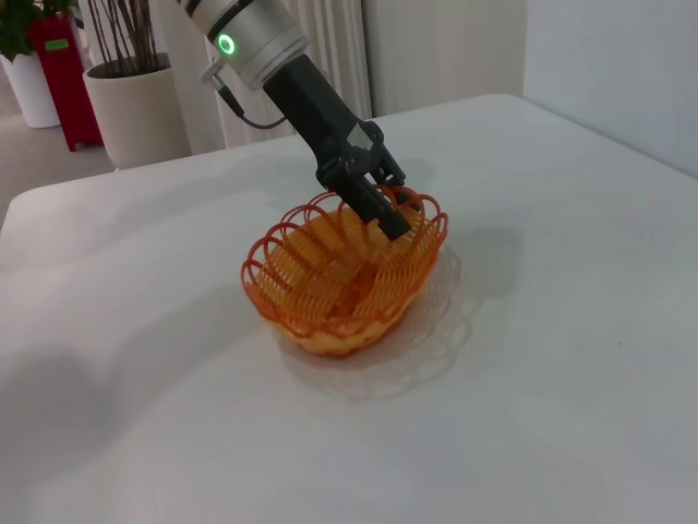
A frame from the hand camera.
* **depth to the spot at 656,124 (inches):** 24.6
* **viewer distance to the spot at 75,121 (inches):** 107.7
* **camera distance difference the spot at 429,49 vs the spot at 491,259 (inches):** 39.6
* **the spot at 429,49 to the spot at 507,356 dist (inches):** 48.5
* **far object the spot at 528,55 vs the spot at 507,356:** spot at 528,55
